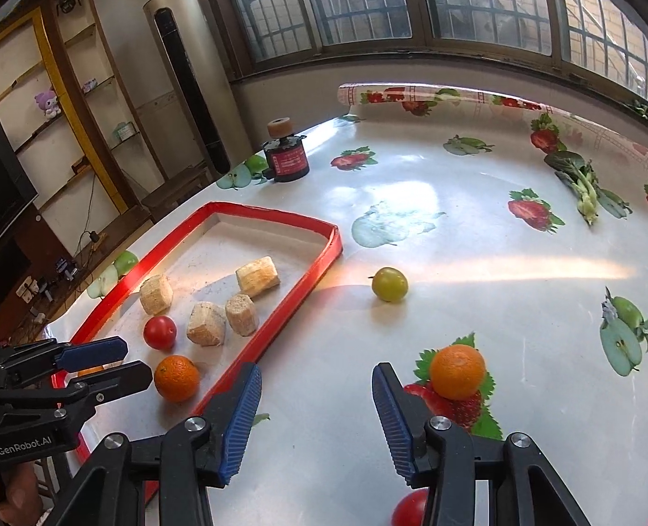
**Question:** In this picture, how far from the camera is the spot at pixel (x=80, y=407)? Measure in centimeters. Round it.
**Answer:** 9 centimeters

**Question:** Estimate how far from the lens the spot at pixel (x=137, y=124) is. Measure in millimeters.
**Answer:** 1468 millimeters

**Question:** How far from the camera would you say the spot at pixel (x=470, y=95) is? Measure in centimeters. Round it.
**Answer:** 38 centimeters

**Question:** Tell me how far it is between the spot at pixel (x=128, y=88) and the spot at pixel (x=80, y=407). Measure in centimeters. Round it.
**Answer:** 220 centimeters

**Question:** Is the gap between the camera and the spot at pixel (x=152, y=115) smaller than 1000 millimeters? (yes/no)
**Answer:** No

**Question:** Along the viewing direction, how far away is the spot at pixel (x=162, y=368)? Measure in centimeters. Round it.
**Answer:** 17 centimeters

